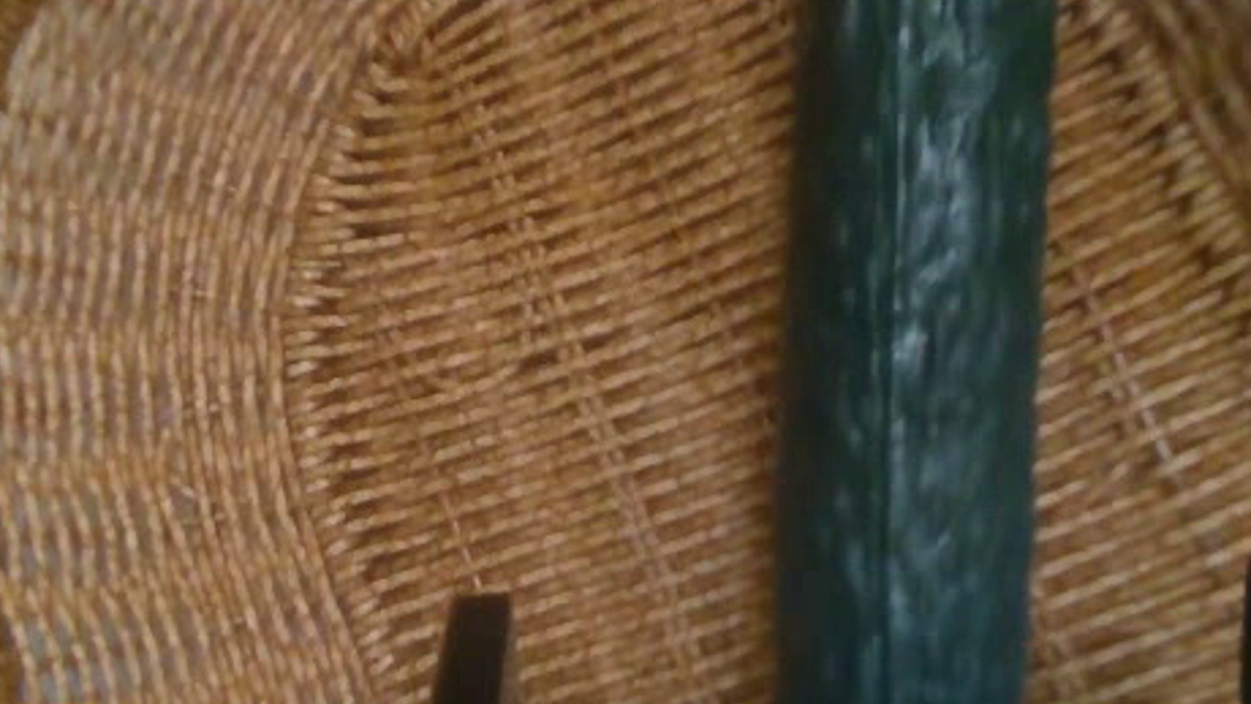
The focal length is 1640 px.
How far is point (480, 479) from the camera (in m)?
0.298
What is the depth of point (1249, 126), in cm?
25.1
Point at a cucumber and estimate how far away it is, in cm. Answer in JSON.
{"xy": [915, 327], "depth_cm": 23.4}
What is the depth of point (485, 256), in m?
0.301
